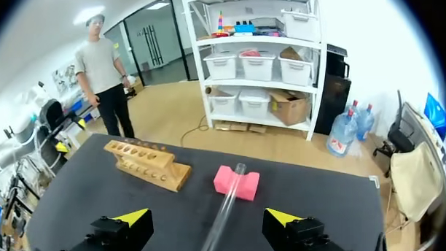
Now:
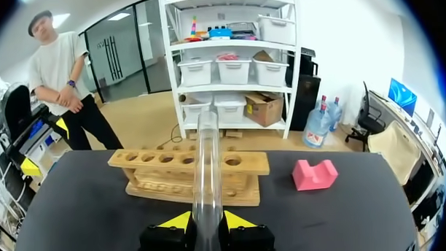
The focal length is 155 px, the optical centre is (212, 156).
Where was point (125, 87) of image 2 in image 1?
[166, 73]
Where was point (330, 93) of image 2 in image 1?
[364, 99]
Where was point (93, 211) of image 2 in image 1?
[97, 176]
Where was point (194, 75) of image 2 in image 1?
[219, 69]
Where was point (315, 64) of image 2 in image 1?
[347, 65]
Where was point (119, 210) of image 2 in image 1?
[110, 177]
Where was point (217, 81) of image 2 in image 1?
[241, 76]
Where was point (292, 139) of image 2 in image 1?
[316, 142]
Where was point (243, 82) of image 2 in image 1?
[266, 79]
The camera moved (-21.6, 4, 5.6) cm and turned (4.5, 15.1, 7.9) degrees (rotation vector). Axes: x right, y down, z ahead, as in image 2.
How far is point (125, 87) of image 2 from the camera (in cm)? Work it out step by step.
In image 1: (166, 73)
Lens distortion: too large to triangulate
Estimated depth: about 303.4 cm
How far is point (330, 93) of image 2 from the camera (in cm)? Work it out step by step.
In image 1: (364, 99)
Lens distortion: too large to triangulate
Estimated depth: about 153.8 cm
